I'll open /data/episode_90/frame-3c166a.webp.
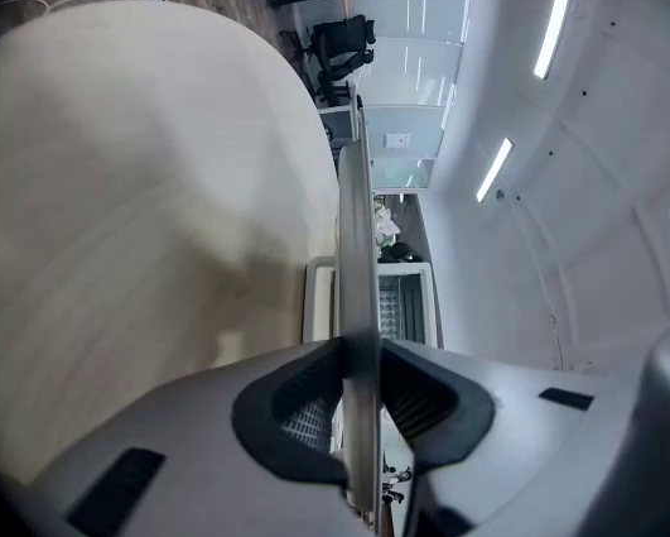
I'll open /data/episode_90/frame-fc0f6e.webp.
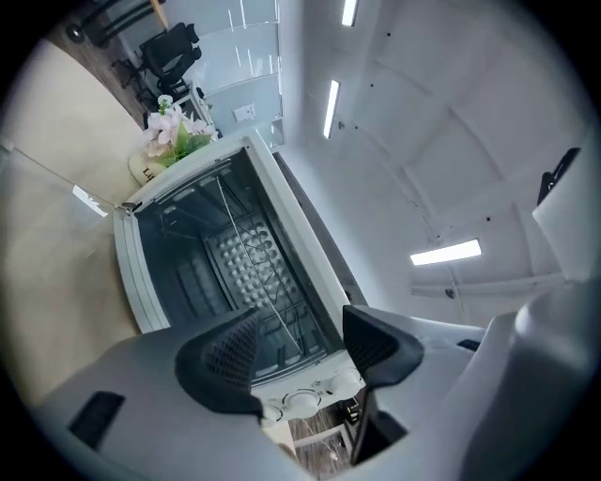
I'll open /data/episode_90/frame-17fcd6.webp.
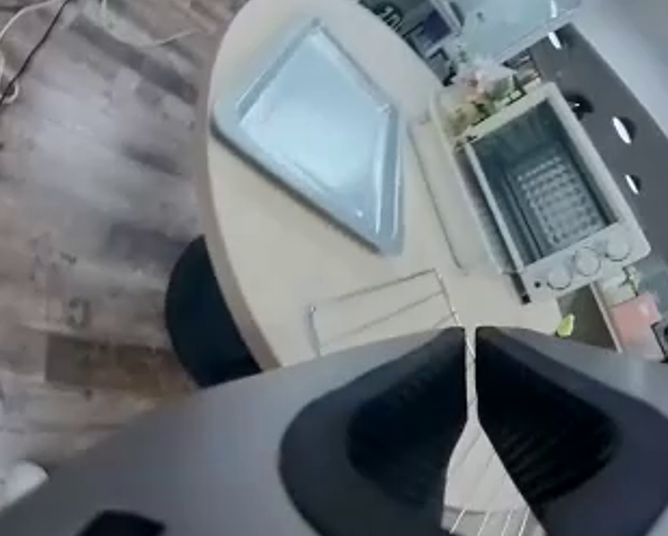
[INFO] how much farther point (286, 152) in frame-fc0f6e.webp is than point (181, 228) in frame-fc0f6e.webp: 3.64 m.
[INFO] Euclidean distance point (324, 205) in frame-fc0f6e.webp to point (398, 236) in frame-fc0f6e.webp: 1.98 m.
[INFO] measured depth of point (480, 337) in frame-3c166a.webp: 2.80 m.
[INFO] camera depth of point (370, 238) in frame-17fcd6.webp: 0.32 m.
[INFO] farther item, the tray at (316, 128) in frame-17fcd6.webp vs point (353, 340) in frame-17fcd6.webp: The tray at (316, 128) in frame-17fcd6.webp.
